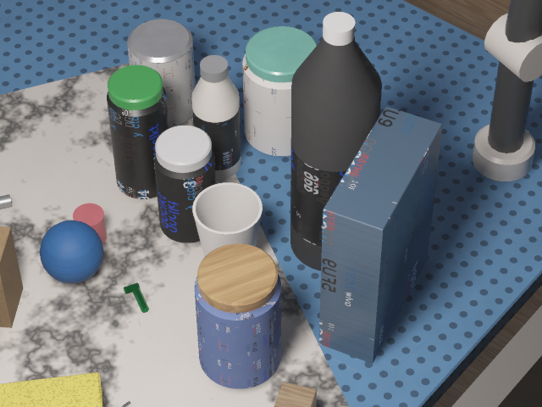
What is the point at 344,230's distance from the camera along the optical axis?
4.485ft

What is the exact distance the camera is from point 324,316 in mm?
1474

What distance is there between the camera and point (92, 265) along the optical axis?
5.036 ft

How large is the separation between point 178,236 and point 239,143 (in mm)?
136

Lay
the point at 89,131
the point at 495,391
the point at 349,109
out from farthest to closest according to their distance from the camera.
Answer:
1. the point at 89,131
2. the point at 349,109
3. the point at 495,391

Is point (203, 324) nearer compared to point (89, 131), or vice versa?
point (203, 324)

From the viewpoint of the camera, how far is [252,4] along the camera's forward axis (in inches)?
73.82

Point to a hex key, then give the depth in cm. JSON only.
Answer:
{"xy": [137, 296], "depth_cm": 154.5}

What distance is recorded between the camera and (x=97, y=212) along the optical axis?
5.206 ft

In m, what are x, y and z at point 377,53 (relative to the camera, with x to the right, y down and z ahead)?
(0.131, -0.184, 1.811)

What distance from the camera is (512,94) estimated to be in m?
1.58

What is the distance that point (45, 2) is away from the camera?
1.88 metres

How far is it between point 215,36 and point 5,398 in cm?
59.9

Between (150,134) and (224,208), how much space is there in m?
0.11

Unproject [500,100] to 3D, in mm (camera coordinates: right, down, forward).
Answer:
(248, -111, 1596)

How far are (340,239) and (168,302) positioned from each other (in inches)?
9.97

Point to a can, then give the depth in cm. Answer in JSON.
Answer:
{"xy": [169, 60], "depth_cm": 164.5}

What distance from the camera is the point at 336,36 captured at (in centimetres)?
136.9

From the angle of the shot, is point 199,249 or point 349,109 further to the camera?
point 199,249
